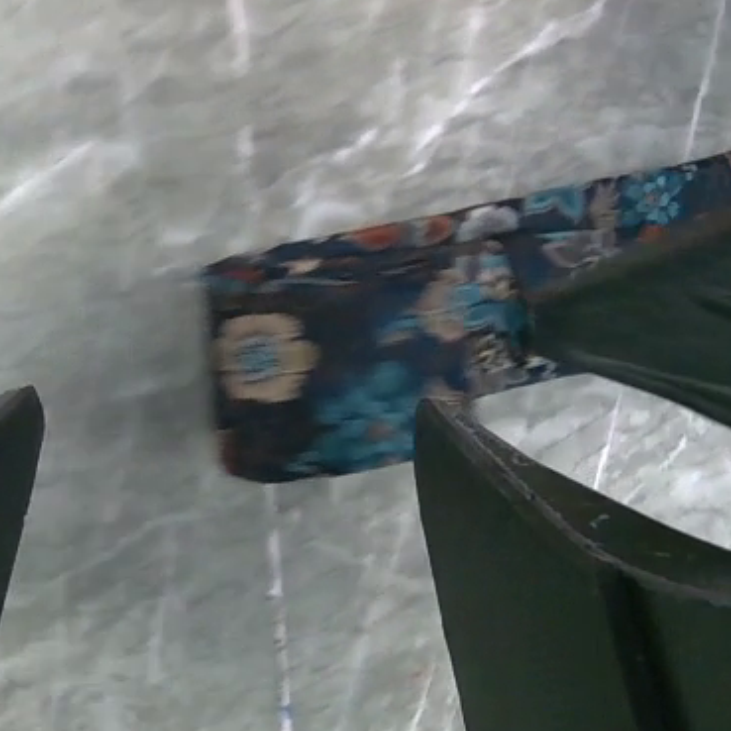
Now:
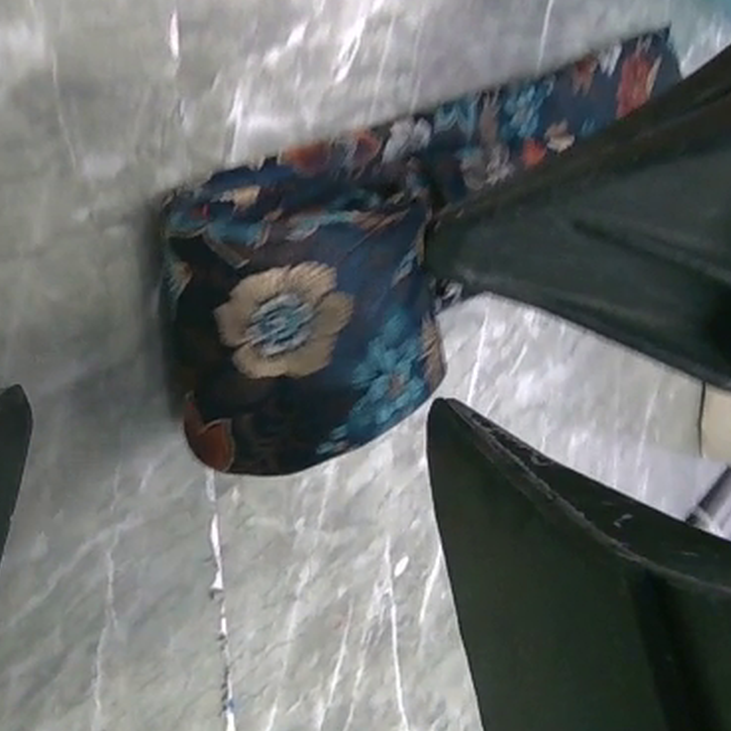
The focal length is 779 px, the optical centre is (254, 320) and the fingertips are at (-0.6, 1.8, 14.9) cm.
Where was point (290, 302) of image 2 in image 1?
[260, 342]
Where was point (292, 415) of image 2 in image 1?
[266, 433]
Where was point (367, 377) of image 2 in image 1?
[338, 416]
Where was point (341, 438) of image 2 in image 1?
[312, 463]
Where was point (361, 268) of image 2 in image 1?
[334, 324]
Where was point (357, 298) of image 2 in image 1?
[326, 347]
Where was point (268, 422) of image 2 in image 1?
[249, 437]
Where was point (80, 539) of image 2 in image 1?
[145, 517]
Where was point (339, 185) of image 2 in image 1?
[402, 259]
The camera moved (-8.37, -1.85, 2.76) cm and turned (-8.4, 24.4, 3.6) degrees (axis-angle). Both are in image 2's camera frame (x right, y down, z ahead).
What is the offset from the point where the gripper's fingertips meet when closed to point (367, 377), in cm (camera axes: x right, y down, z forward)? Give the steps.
Match in image 1: (338, 416)
Lens distortion: small
Corrected for the turn = (338, 416) rotated by (8.4, -24.4, -3.6) degrees = (0, 307)
Shift in x = 0 - 367 = -367 px
Pixels from centre = 0 - 254 = -254 px
Depth = (focal length × move right - pixels from centre × move ahead) / shift = (779 × (-8.37) - (-254) × 2.76) / (-367) = (-6520.23 - (-701.04)) / (-367) = -5819.19 / (-367) = 15.9 cm
Right of the camera = (x - centre x) × depth / focal length = (367 - 254) × 15.9 / 779 = 2.3 cm
Down from the camera = (y - centre y) × depth / focal length = (377 - 320) × 15.9 / 779 = 1.2 cm
Offset = (right, down, depth) - fingertips = (2.3, 1.2, 15.9) - (-0.6, 1.8, 14.9) = (2.9, -0.6, 1.0) cm
Between the fingers? maybe
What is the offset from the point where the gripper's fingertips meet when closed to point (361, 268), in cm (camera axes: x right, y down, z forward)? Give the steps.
Match in image 1: (334, 324)
Lens distortion: small
Corrected for the turn = (334, 324) rotated by (8.4, -24.4, -3.6) degrees = (-12, 210)
Shift in x = -12 - 361 = -373 px
Pixels from centre = -12 - 254 = -266 px
Depth = (focal length × move right - pixels from centre × move ahead) / shift = (779 × (-8.37) - (-266) × 2.76) / (-373) = (-6520.23 - (-734.16)) / (-373) = -5786.07 / (-373) = 15.5 cm
Right of the camera = (x - centre x) × depth / focal length = (361 - 254) × 15.5 / 779 = 2.1 cm
Down from the camera = (y - centre y) × depth / focal length = (268 - 320) × 15.5 / 779 = -1.0 cm
Offset = (right, down, depth) - fingertips = (2.1, -1.0, 15.5) - (-0.6, 1.8, 14.9) = (2.7, -2.8, 0.6) cm
Between the fingers? no
